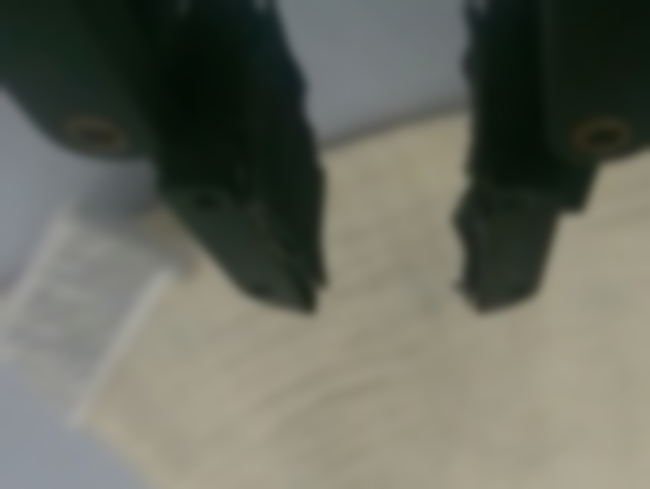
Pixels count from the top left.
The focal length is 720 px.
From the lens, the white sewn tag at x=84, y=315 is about 0.204 m away.
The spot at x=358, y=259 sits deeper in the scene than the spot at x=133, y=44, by 0.120 m.
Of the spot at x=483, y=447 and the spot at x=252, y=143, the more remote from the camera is the spot at x=483, y=447.
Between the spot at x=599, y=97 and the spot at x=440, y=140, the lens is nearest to the spot at x=599, y=97.
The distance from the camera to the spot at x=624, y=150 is 0.070 m.
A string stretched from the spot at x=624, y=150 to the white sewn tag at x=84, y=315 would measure 0.165 m.
